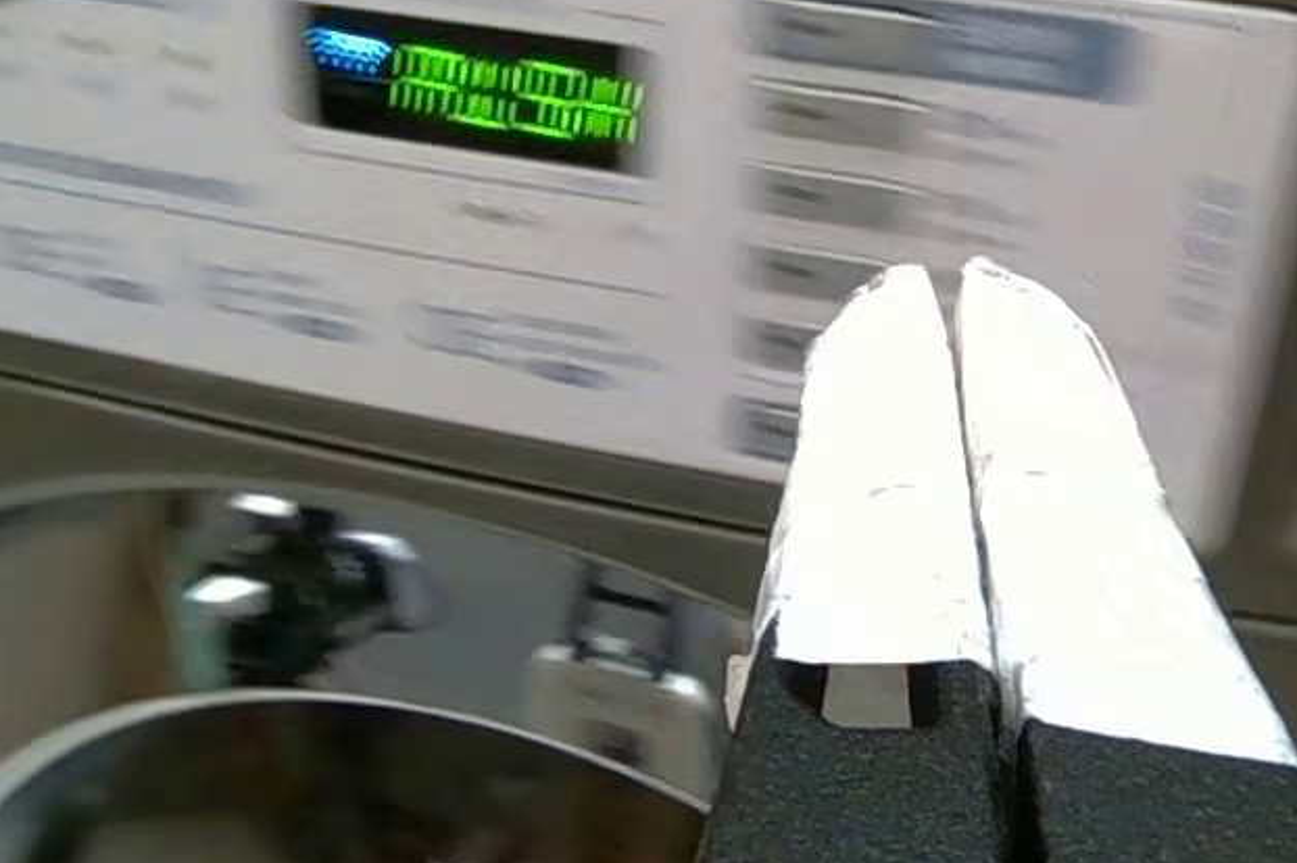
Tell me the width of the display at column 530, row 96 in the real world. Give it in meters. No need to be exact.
About 0.02 m
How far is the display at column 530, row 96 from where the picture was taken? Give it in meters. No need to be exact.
About 0.25 m
